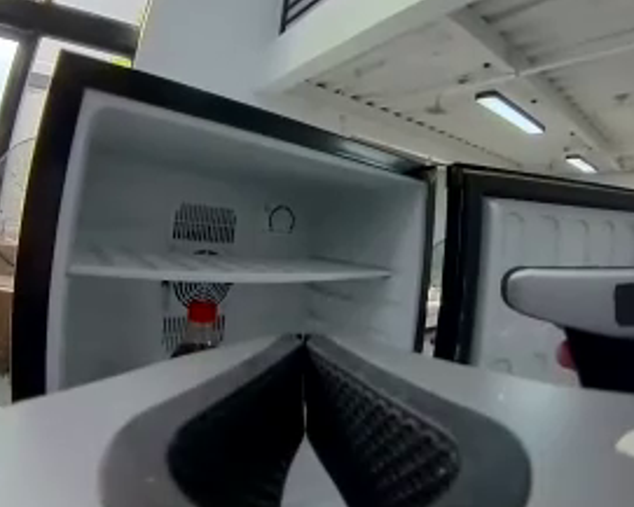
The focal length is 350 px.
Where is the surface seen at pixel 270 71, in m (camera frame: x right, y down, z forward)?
(-0.422, -1.634, 2.865)

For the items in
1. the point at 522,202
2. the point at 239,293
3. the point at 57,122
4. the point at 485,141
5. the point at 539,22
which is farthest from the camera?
the point at 485,141

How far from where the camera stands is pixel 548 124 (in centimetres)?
344.6

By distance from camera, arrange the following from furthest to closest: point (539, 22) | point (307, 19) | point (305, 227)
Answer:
point (307, 19) → point (539, 22) → point (305, 227)

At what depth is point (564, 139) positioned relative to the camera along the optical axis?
3.757 metres

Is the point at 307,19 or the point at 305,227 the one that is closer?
the point at 305,227

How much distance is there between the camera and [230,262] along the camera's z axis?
38.8cm

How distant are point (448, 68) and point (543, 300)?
3076 mm

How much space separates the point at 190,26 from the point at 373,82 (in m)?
1.830

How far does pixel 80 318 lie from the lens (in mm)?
372

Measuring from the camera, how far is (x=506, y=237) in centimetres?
40.3

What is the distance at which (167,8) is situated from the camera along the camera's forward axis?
246.9 cm

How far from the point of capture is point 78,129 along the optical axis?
0.585 ft

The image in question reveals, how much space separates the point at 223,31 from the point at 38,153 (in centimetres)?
337.0

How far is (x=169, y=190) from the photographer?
414 millimetres

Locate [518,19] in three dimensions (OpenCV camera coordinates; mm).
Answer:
(1421, -1513, 1877)

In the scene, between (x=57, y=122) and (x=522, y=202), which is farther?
(x=522, y=202)

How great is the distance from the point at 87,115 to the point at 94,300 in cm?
27.2

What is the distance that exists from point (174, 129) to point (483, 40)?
8.159ft

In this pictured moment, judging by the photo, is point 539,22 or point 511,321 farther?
point 539,22

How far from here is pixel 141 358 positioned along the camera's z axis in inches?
16.73

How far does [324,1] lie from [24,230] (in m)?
2.854

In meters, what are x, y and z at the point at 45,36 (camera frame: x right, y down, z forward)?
(-2.372, -1.743, 2.157)
